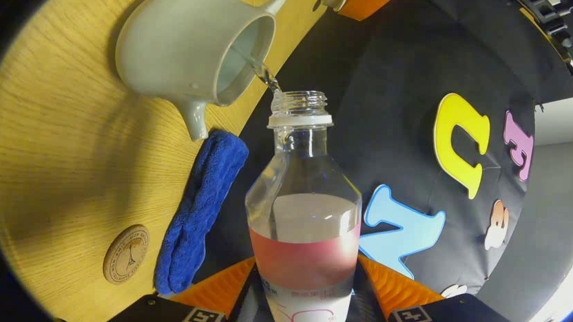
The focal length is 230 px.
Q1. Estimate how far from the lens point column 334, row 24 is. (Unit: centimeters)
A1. approx. 49.2 cm

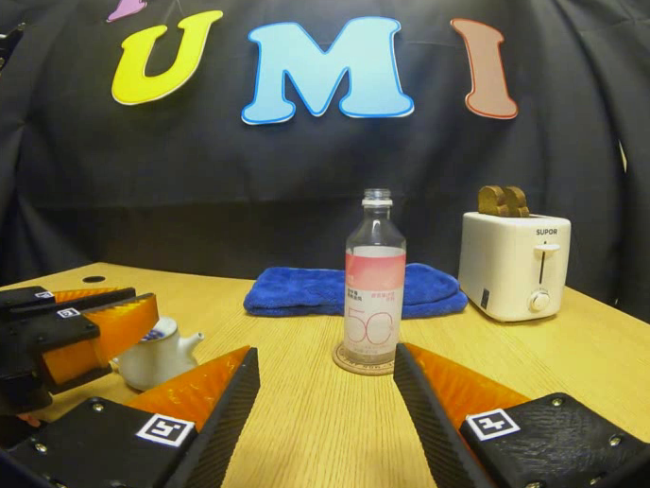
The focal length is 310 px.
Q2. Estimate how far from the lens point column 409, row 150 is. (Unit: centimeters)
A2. approx. 55.5 cm

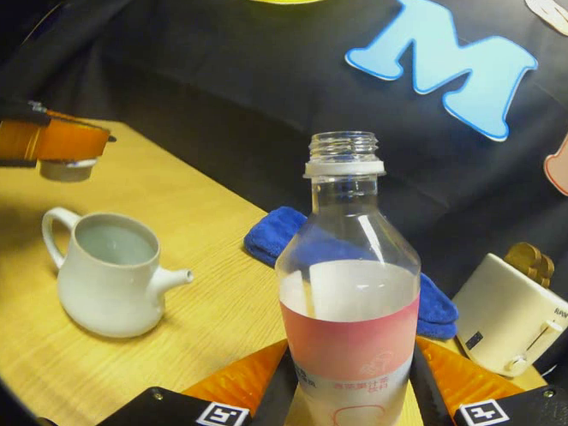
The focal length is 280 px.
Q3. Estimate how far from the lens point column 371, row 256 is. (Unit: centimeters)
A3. approx. 8.0 cm

